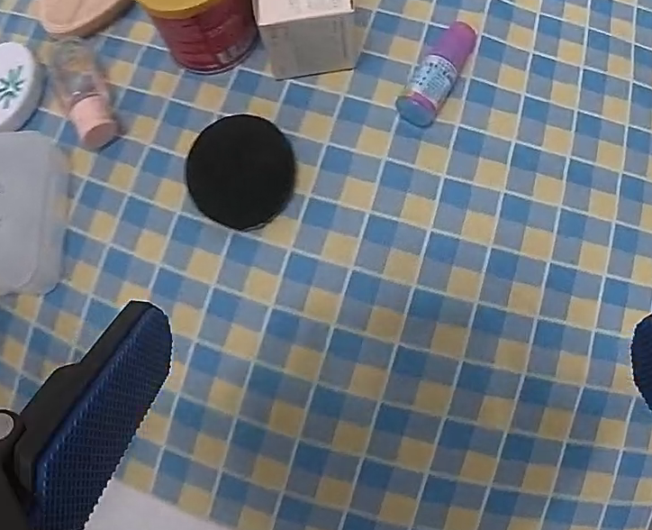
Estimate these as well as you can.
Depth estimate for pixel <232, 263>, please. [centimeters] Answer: Maybe 26 centimeters.
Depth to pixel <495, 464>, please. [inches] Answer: The camera is 9 inches from pixel <495, 464>.
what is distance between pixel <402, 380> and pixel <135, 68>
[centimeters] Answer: The distance is about 21 centimeters.
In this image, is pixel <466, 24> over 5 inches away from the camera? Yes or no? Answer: Yes.
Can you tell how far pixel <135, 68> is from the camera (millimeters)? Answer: The camera is 279 millimeters from pixel <135, 68>.
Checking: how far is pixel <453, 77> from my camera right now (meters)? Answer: The camera is 0.25 meters from pixel <453, 77>.
